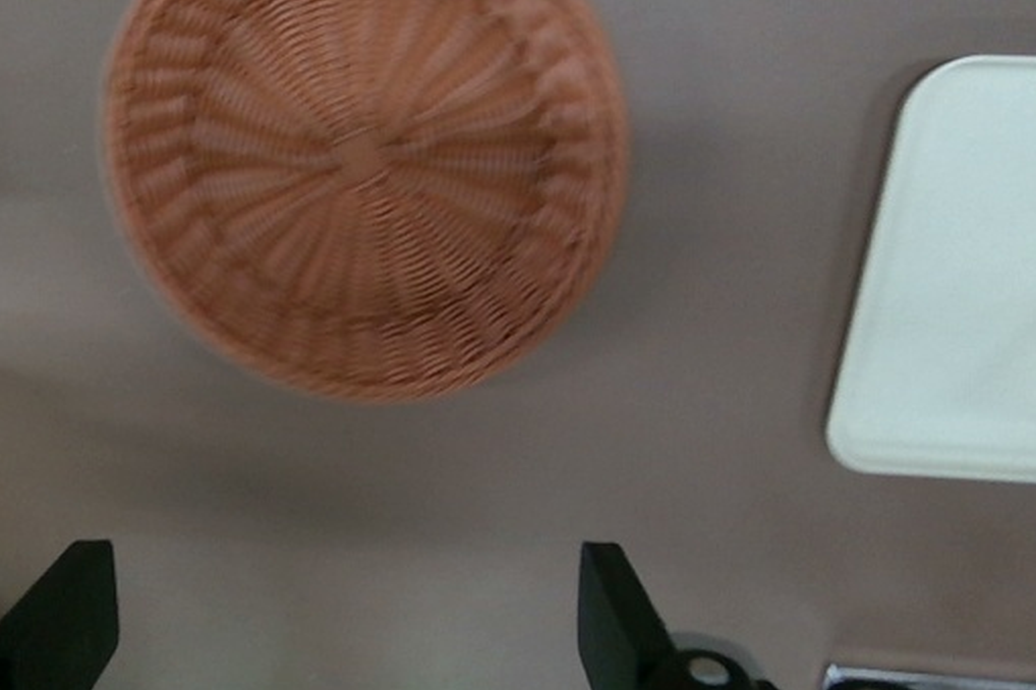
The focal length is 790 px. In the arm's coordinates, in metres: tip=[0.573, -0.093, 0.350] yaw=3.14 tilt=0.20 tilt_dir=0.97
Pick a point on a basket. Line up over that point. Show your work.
Basket: at (361, 139)
Going straight down, the gripper lands at: (452, 204)
Error right in the picture: about -0.056 m
Error up in the picture: about 0.040 m
Picture right, in the arm's axes = (cos(yaw), sin(yaw)) = (cos(3.14), sin(3.14)) = (-1.000, 0.002)
Picture up, in the arm's axes = (-sin(yaw), cos(yaw)) = (-0.002, -1.000)
Move = error right * picture right + error up * picture up = -0.056 * (-1.000, 0.002) + 0.040 * (-0.002, -1.000) = (0.056, -0.040) m
Target = tip + move = (0.573, -0.093) + (0.056, -0.040) = (0.629, -0.133) m
Distance to move = sqrt(0.056^2 + (-0.040)^2) = 0.069 m
Lined up before the move (within 0.02 m)? 0.069 >= 0.02, so no
